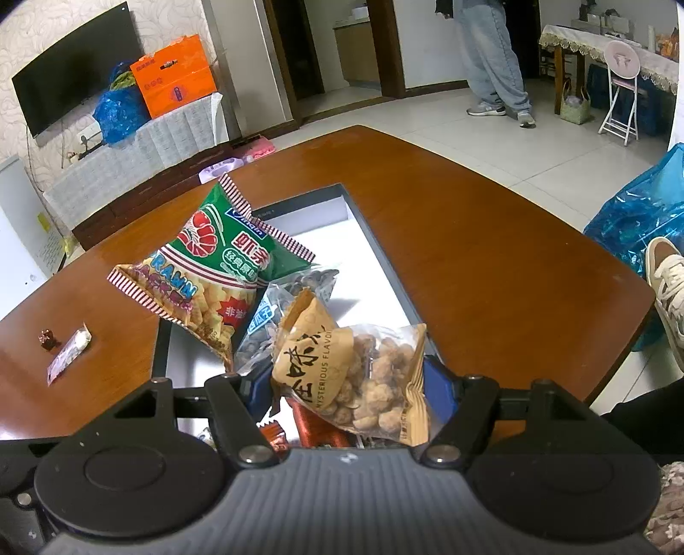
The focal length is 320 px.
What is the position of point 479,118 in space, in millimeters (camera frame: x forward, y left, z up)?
(1948, -966, 1227)

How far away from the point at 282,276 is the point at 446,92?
321.8cm

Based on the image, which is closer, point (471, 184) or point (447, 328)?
point (447, 328)

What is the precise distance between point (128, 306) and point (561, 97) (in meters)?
3.000

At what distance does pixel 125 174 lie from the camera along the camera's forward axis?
1.506m

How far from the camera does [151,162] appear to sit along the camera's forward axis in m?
1.555

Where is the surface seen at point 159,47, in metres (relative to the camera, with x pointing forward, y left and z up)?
(1.431, 1.289, 1.647)

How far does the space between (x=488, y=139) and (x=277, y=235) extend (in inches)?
73.19

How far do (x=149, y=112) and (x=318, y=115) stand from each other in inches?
57.22

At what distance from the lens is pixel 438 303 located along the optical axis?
24.5 cm

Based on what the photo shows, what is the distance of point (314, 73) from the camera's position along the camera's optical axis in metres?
3.212

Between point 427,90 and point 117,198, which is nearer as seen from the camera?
point 117,198

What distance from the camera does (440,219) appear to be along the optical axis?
320 mm

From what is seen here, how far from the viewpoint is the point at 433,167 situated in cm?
40.2

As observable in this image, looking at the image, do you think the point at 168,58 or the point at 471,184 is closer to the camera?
the point at 471,184

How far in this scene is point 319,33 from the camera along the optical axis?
9.531 ft

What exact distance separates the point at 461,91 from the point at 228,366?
132.25 inches

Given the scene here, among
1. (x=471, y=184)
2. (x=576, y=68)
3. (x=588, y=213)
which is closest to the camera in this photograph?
(x=471, y=184)

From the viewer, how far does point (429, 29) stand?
87.02 inches

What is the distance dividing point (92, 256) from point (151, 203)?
1.573 m

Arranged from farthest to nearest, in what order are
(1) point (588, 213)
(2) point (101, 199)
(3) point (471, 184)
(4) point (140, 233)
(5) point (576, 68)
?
1. (5) point (576, 68)
2. (2) point (101, 199)
3. (1) point (588, 213)
4. (4) point (140, 233)
5. (3) point (471, 184)

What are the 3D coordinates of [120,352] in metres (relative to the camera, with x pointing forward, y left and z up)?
(0.265, 0.234, -0.069)

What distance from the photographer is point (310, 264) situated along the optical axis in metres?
0.288
